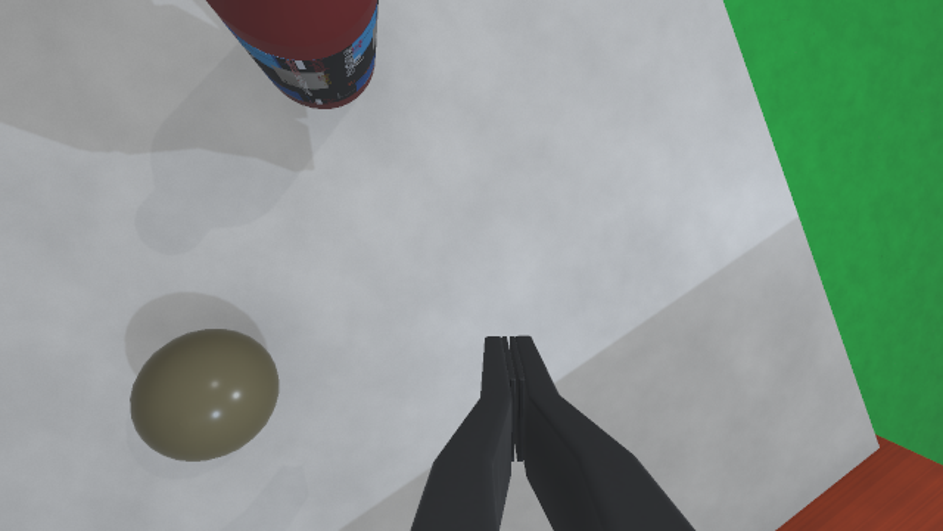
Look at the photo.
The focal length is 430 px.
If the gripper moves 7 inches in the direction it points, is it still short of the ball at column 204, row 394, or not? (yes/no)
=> no
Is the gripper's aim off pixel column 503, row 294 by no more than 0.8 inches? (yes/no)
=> no
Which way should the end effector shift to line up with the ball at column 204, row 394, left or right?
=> left
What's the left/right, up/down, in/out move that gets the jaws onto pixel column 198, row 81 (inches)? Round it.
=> left: 6 inches, then up: 3 inches, then forward: 6 inches
